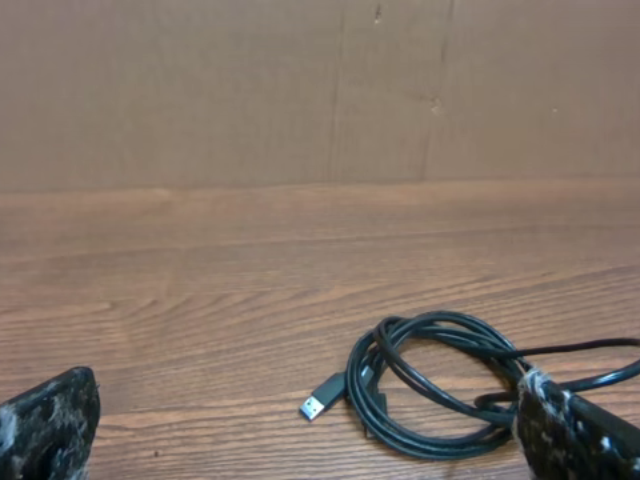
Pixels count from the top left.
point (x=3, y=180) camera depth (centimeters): 53.8
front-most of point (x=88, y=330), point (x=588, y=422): point (x=588, y=422)
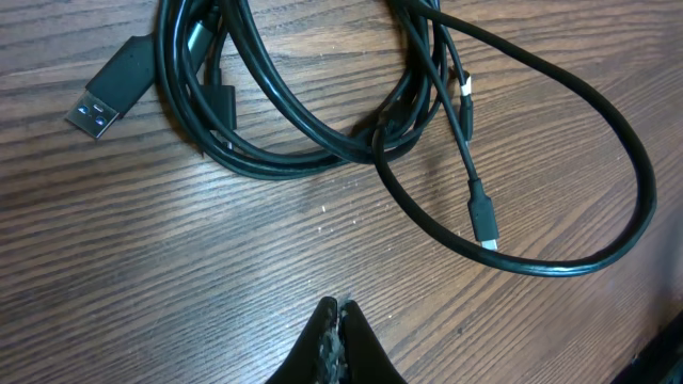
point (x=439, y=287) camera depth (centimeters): 22.1
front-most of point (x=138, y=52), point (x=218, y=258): point (x=138, y=52)
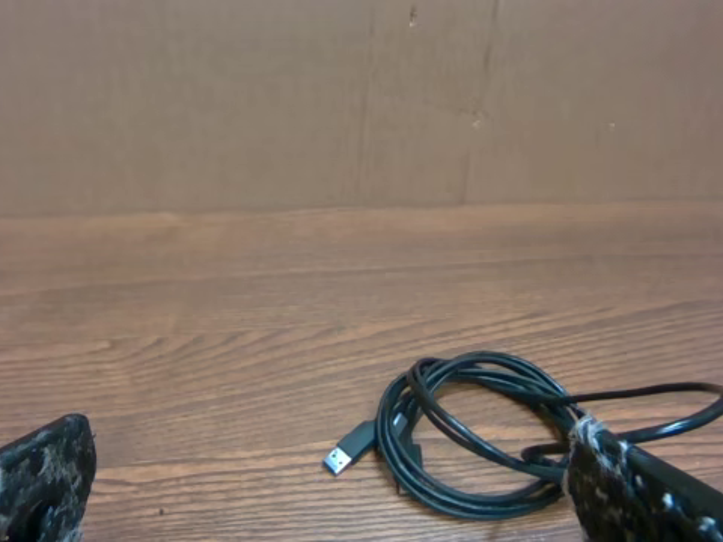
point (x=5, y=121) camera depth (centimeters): 49.0
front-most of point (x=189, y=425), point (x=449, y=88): point (x=189, y=425)
